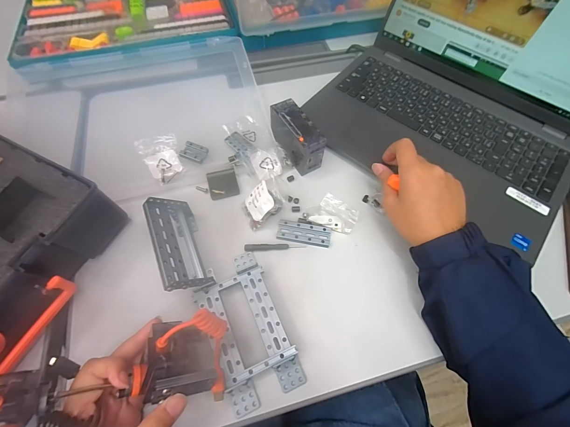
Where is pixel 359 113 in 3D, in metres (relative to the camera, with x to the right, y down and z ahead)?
(0.112, -0.150, 0.418)

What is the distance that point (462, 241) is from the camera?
26.6 centimetres

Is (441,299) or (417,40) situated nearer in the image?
(441,299)

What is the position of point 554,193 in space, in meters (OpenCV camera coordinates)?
(0.343, -0.025, 0.354)

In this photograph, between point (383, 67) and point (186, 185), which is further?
point (383, 67)

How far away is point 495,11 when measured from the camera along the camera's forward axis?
0.390 metres

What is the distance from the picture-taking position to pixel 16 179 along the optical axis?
0.282 metres

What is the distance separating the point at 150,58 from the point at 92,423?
0.485m

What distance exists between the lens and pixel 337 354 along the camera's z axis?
0.287 metres

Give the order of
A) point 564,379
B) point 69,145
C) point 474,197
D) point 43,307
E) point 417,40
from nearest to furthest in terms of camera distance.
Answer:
point 564,379 → point 43,307 → point 474,197 → point 69,145 → point 417,40

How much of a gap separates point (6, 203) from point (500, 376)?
495 mm

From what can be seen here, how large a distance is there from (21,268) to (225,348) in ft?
0.624

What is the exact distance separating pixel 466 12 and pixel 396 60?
0.350ft

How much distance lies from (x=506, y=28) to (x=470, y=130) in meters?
0.147

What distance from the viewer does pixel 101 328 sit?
29.4cm

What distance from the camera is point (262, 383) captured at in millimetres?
269

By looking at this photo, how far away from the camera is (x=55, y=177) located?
0.282 metres

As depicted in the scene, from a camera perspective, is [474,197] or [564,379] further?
[474,197]

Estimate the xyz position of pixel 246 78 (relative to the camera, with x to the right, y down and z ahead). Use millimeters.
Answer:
(-62, -218, 450)

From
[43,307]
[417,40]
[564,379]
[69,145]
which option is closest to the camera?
[564,379]

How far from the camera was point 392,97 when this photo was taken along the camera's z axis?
0.435 metres

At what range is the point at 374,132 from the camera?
15.79 inches

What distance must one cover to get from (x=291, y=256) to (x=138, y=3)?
1.824 ft
